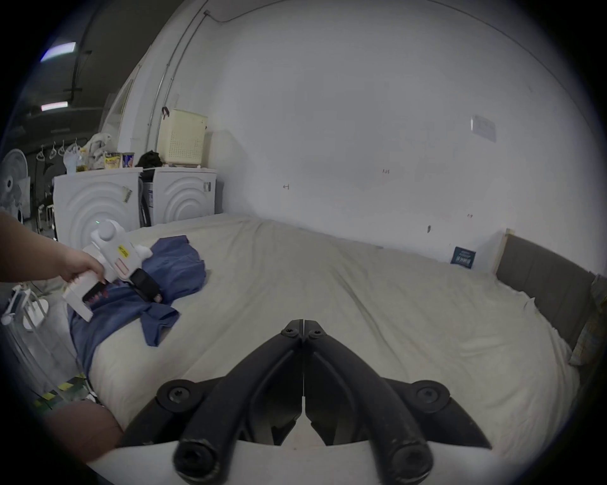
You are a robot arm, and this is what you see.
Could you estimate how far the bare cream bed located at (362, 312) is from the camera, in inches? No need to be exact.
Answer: 16 inches
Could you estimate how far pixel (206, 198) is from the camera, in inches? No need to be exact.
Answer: 49 inches
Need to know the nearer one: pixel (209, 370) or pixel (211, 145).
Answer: pixel (209, 370)
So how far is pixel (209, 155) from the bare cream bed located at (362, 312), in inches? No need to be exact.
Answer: 70 inches
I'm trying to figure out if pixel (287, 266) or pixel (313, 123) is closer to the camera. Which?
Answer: pixel (287, 266)
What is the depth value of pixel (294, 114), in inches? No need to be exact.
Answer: 42 inches
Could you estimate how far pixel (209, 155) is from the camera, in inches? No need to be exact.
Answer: 56 inches
